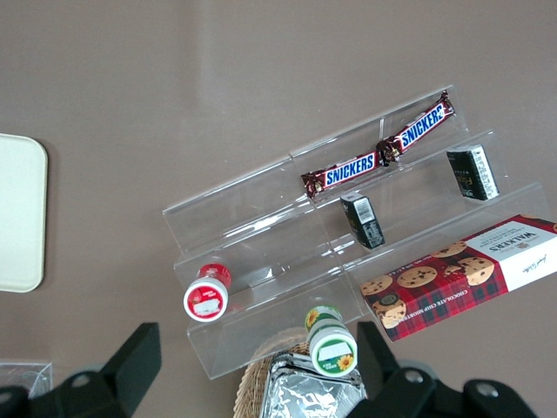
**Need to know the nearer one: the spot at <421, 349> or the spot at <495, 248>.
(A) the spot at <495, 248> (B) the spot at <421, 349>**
(A) the spot at <495, 248>

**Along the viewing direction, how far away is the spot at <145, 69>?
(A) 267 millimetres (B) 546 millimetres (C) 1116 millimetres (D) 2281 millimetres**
(B) 546 millimetres

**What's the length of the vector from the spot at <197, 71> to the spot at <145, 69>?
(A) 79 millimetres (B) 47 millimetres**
(A) 79 millimetres

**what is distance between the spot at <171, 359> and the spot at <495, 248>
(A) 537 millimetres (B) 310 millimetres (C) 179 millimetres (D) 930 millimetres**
(A) 537 millimetres

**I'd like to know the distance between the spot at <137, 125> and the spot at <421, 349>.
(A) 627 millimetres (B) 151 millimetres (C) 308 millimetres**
(A) 627 millimetres

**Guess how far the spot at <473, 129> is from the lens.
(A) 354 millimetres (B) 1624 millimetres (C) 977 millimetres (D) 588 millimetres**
(D) 588 millimetres

